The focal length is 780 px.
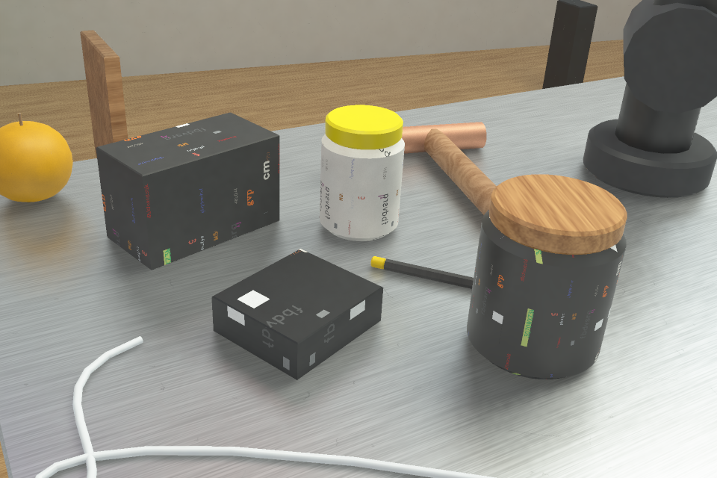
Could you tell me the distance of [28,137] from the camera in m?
0.616

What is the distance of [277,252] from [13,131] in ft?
0.769

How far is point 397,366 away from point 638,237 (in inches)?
10.88

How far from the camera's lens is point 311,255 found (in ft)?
1.773

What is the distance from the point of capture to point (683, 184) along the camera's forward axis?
0.708 m

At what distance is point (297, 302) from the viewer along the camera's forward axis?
1.607 feet

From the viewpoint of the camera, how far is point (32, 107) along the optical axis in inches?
110.89

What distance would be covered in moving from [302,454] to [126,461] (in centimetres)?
9.2

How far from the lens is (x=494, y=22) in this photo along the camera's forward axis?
3.726 meters

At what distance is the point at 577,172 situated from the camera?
75.7 cm

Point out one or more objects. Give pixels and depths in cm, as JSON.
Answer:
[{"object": "box", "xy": [189, 187], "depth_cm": 56.1}]

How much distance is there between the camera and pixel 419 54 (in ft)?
11.965

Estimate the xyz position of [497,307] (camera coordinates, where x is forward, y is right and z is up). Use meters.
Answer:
(0.464, 0.083, -0.041)

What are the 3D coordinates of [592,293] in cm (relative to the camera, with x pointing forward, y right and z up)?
(44.5, 13.4, -3.1)

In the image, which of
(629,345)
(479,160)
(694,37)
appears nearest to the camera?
(629,345)

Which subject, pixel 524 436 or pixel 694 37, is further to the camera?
pixel 694 37

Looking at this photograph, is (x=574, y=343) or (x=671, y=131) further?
(x=671, y=131)

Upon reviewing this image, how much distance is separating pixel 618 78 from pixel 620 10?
3.258m
